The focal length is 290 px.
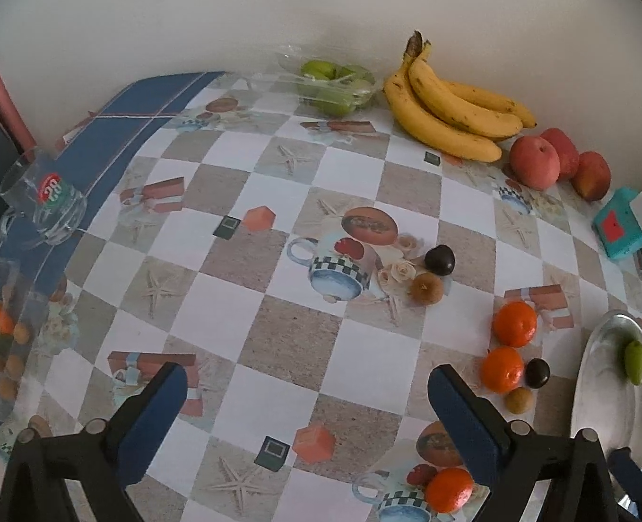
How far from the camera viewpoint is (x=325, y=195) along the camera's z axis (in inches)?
11.29

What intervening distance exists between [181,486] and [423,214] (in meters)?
0.329

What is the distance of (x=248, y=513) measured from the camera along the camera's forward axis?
0.495ft

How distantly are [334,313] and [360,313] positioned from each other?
0.021m

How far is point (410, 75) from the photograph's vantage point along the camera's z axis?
0.981 ft

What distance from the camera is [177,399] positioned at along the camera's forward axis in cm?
8.9

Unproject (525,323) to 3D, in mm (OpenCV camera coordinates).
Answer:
(169, 48, 192)

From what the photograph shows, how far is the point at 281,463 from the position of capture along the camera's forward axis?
17.3 cm

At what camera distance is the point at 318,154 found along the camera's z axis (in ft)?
1.027

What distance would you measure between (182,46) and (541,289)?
696 millimetres

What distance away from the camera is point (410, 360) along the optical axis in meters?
0.212

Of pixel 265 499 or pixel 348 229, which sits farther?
pixel 348 229

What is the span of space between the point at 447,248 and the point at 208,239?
220mm

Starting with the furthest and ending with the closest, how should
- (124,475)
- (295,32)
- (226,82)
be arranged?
(226,82) → (295,32) → (124,475)

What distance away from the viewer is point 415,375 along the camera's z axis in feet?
0.677

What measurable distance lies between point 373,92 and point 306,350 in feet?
1.011

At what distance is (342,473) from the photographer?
17.0 cm

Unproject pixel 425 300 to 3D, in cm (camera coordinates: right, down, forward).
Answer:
(8.4, 3.0, 22.1)

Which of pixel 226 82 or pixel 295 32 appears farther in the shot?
pixel 226 82

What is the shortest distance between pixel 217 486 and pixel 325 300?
176mm

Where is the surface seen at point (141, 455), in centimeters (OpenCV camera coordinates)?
(-5.3, 5.7, 5.9)

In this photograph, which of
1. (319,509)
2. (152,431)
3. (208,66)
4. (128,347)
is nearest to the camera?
(152,431)

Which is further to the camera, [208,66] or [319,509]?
[208,66]
